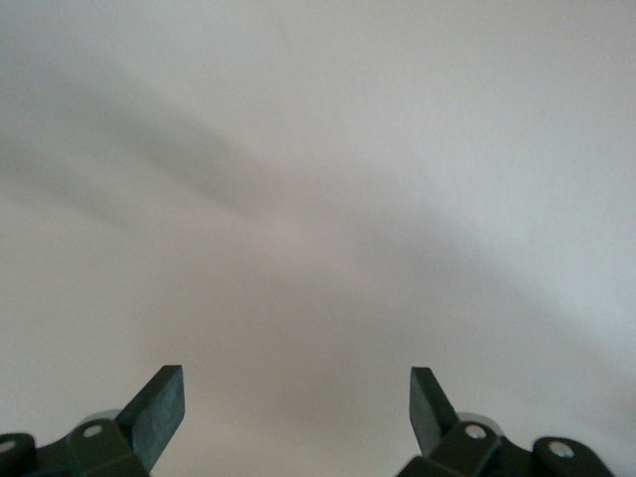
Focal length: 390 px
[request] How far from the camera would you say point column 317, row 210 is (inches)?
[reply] 11.1 inches.
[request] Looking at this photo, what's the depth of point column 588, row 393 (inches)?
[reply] 15.2 inches.
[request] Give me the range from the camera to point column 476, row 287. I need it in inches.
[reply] 12.7 inches.
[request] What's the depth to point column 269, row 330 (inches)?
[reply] 12.5 inches.
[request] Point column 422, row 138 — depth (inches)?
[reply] 10.6 inches.
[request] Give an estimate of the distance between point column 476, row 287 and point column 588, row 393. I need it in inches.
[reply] 7.6 inches.
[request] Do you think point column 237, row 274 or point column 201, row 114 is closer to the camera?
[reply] Point column 201, row 114.
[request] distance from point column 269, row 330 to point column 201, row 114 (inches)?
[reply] 6.8 inches.
